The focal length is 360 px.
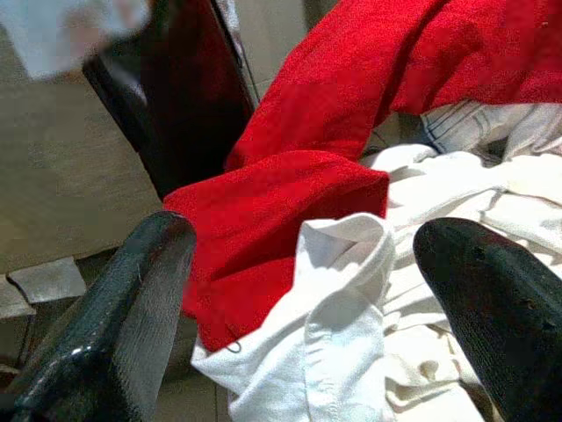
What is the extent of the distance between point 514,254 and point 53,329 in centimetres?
8.8

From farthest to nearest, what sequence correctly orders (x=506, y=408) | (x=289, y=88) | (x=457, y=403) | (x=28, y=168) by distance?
(x=28, y=168) → (x=289, y=88) → (x=457, y=403) → (x=506, y=408)

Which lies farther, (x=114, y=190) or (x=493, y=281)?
(x=114, y=190)

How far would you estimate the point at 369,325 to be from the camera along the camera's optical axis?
0.190m

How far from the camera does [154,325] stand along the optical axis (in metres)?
0.072

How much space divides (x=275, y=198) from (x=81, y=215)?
0.897ft

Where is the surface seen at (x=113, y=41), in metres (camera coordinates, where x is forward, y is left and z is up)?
(0.286, 0.132, 0.132)

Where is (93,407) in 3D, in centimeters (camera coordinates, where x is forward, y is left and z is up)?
(5.6, 2.9, -3.2)

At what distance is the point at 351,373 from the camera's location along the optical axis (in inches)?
7.35

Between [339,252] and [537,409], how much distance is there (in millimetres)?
141

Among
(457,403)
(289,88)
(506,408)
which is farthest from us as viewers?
(289,88)

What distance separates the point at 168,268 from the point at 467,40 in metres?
0.213

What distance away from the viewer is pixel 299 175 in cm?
21.1

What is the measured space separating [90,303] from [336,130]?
0.182 meters

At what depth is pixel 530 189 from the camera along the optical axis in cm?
21.5

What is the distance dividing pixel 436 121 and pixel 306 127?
91 mm

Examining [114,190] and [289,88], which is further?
[114,190]

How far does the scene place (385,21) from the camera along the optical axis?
0.212 m

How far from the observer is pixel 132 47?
0.295 meters

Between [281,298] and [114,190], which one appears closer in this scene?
[281,298]

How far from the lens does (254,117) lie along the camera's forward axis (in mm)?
270

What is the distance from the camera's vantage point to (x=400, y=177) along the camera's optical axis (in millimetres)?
228

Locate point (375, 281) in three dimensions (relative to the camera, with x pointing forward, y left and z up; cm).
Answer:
(18.4, -5.1, -3.9)
